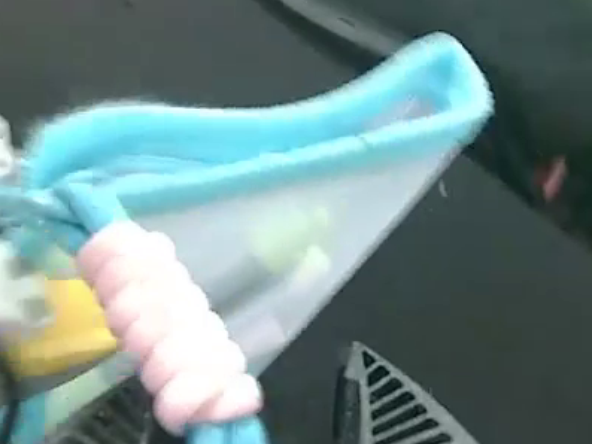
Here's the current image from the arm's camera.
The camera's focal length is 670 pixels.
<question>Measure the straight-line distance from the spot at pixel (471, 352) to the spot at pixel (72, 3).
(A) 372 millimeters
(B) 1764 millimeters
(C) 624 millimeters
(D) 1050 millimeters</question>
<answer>A</answer>
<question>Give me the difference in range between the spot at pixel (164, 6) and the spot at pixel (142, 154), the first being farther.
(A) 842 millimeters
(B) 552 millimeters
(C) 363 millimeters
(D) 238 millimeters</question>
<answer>C</answer>
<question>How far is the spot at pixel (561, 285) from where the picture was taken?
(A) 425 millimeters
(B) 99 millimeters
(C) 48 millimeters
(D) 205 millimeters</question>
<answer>A</answer>
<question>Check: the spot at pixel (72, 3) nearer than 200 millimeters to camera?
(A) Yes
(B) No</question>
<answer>B</answer>
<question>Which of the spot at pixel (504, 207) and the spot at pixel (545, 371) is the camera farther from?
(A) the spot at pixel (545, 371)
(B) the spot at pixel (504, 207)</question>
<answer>B</answer>
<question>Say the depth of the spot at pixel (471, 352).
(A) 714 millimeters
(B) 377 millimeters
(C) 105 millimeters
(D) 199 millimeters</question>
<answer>B</answer>
